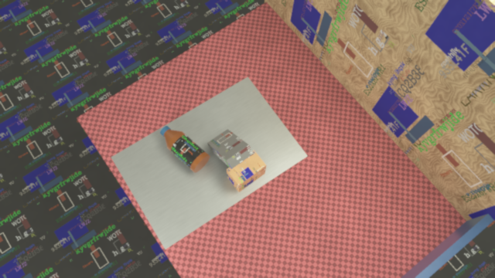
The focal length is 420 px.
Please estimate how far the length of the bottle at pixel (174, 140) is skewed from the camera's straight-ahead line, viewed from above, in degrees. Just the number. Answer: 50
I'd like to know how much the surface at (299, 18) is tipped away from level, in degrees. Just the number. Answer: 90
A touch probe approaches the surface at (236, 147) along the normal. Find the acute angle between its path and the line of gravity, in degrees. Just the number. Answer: 41
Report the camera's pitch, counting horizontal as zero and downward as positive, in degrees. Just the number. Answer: 70
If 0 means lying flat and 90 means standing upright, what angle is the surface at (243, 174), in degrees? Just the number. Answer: 0
